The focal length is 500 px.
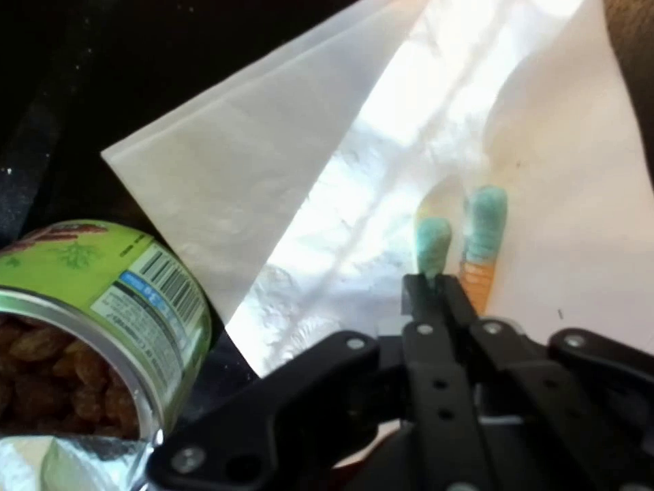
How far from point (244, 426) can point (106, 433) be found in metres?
0.106

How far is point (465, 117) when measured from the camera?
0.173m

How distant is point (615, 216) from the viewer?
0.184m

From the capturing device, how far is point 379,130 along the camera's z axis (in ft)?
0.574

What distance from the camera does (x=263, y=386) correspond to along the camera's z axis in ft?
0.342

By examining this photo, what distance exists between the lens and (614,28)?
161mm

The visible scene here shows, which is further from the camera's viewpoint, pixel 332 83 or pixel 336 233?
pixel 336 233

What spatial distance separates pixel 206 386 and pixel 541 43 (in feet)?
0.610

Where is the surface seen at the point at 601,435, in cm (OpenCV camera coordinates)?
(4.5, 3.1, 8.0)

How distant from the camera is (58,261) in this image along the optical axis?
0.154 m

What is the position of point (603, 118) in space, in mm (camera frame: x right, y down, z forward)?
(96, -44, 171)

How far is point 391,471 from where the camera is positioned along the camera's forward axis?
0.084m

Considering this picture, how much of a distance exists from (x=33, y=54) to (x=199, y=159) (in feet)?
0.204

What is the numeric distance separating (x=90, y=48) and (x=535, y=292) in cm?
18.4

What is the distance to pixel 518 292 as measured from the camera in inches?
7.75

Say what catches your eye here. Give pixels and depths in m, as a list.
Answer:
- green can (129, 287): 0.160 m

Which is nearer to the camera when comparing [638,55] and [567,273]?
[638,55]
